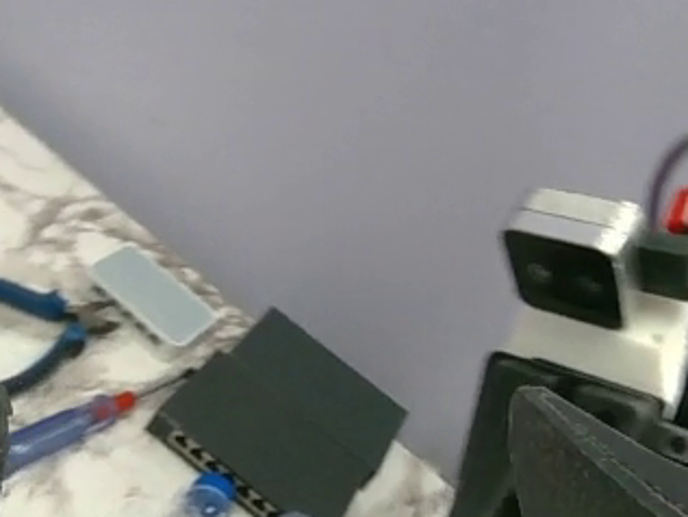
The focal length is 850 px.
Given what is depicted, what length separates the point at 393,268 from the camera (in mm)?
769

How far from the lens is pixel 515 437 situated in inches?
5.77

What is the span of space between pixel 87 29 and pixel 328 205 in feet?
0.936

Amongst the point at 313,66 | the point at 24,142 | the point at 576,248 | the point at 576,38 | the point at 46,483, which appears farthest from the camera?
the point at 24,142

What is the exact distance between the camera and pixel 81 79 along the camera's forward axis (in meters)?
0.820

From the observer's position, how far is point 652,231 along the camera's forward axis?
284mm

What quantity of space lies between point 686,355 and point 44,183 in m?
0.616

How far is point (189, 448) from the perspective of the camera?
60.8cm

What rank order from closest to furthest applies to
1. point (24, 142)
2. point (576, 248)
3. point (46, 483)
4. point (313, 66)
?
point (576, 248) → point (46, 483) → point (313, 66) → point (24, 142)

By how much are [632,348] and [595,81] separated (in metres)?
0.416

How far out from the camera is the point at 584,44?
2.133ft

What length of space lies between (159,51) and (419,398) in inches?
15.85

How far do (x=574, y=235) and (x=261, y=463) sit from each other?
40.8 centimetres

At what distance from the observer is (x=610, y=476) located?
0.102m

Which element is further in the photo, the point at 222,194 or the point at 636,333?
the point at 222,194

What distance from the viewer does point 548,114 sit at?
67.8 centimetres

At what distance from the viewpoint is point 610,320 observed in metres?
0.288

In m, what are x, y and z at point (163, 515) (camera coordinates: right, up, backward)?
(-0.122, -0.174, -0.563)

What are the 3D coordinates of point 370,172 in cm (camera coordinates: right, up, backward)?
(2.2, 7.4, -74.7)

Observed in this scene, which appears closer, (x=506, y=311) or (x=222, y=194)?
(x=506, y=311)

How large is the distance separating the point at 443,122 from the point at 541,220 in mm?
438

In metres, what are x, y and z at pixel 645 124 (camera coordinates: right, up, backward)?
(0.226, 0.099, -0.655)

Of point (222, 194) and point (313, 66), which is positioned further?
point (222, 194)
